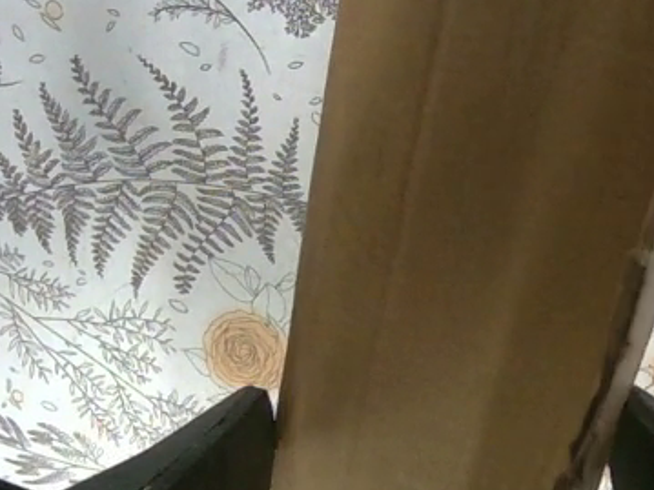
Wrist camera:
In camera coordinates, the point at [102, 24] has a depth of 33.7 centimetres.
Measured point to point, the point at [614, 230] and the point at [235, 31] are 23.8 centimetres apart.
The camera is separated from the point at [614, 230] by 11.1 centimetres.
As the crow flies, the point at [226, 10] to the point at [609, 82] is 23.7 centimetres.
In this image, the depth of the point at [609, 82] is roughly 10.6 centimetres.
